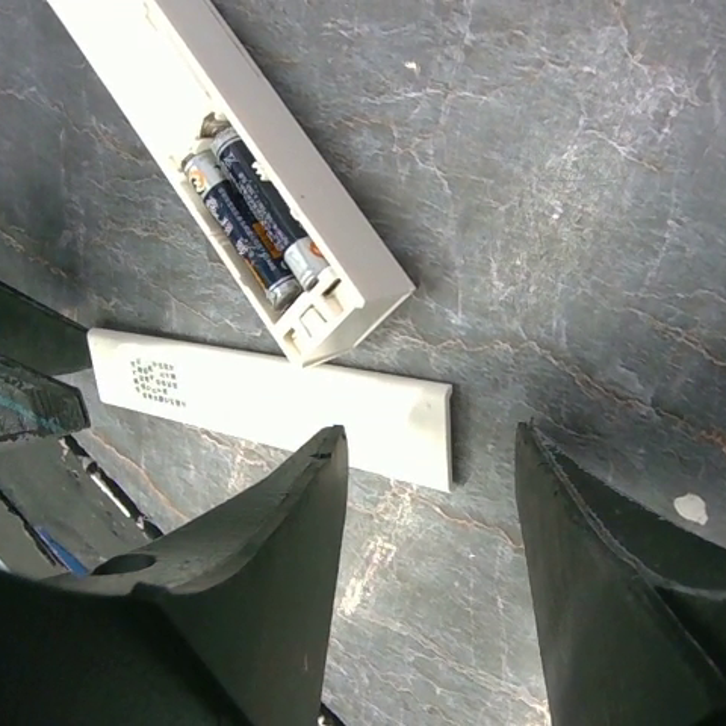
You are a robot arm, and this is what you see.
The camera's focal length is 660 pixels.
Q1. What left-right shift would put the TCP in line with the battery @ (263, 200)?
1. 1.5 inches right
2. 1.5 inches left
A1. 2

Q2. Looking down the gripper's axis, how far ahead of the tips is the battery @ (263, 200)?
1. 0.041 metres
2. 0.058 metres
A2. 1

